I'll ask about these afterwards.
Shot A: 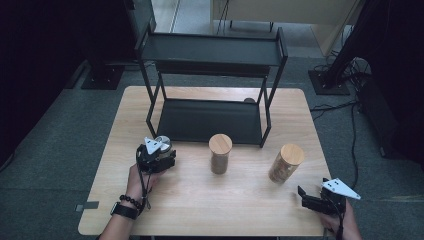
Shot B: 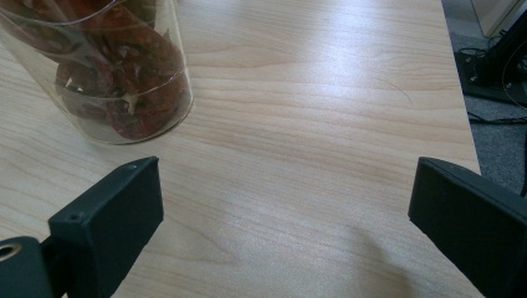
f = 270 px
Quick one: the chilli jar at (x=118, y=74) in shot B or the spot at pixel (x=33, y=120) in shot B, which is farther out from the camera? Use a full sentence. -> Of the spot at pixel (x=33, y=120) in shot B and the chilli jar at (x=118, y=74) in shot B, the more remote from the camera is the spot at pixel (x=33, y=120) in shot B.
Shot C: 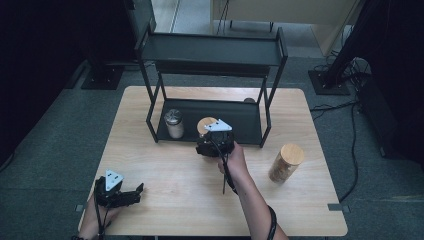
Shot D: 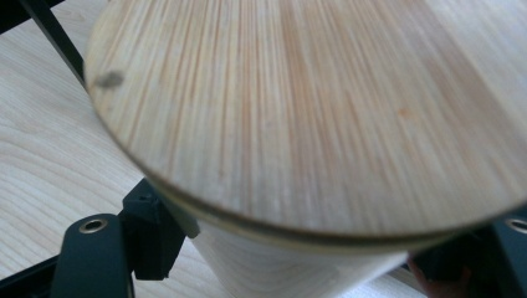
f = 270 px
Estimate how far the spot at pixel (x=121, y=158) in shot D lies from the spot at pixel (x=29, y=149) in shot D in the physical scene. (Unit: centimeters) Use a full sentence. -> The spot at pixel (x=29, y=149) in shot D and the spot at pixel (x=121, y=158) in shot D are 8.0 cm apart.
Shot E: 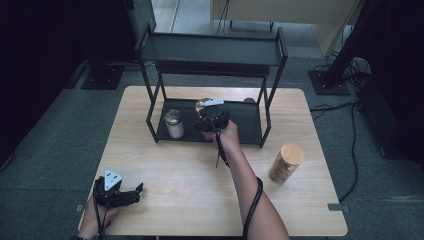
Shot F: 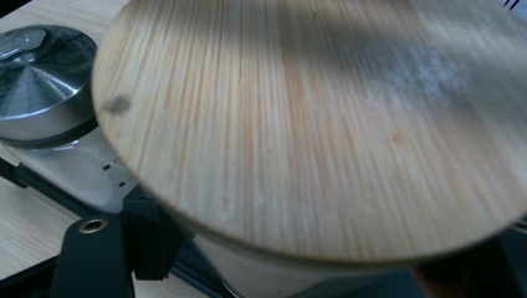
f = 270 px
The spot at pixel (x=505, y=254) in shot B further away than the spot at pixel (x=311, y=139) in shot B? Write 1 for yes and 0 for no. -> 0
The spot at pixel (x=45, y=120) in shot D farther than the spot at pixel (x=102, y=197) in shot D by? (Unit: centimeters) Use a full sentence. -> The spot at pixel (x=45, y=120) in shot D sits deeper in the scene than the spot at pixel (x=102, y=197) in shot D, by 3.8 cm.
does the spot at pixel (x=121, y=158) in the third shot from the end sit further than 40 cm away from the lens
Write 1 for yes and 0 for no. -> 0
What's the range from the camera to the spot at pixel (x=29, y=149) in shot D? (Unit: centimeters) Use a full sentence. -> The depth of the spot at pixel (x=29, y=149) in shot D is 22.6 cm.
